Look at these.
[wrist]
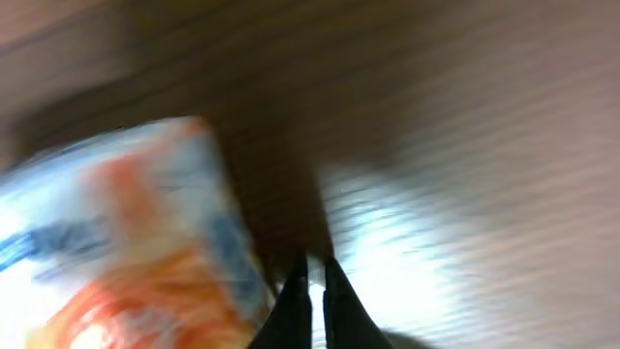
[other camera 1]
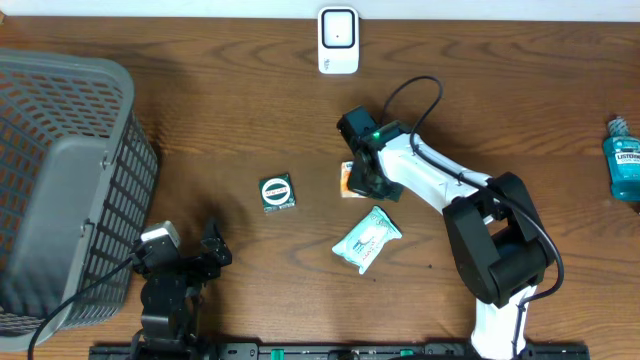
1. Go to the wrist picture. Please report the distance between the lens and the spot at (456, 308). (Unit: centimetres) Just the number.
10.5
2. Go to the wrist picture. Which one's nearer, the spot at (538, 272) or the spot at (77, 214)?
spot at (77, 214)
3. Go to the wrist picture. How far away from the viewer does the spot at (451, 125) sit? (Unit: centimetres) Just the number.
8.2
